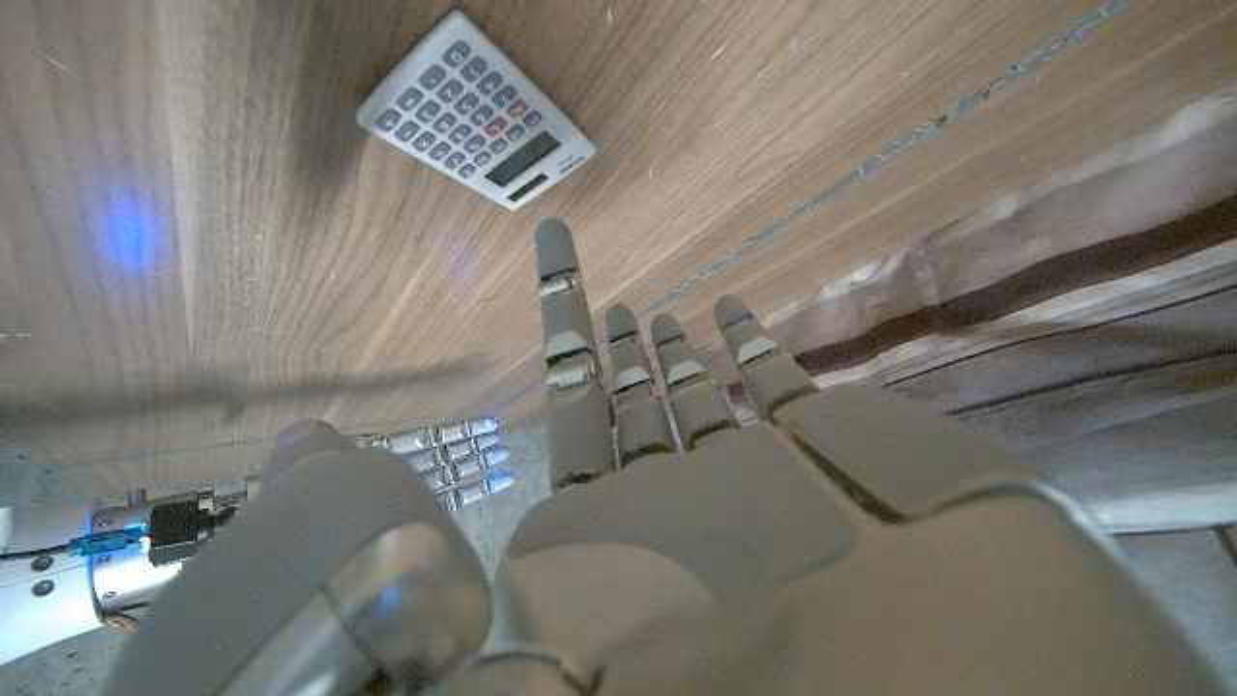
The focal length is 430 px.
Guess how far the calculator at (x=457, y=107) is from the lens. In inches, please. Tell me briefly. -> Looking through the camera, the calculator at (x=457, y=107) is about 6.3 inches away.
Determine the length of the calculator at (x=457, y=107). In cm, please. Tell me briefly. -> Tip to tip, the calculator at (x=457, y=107) measures about 8.1 centimeters.
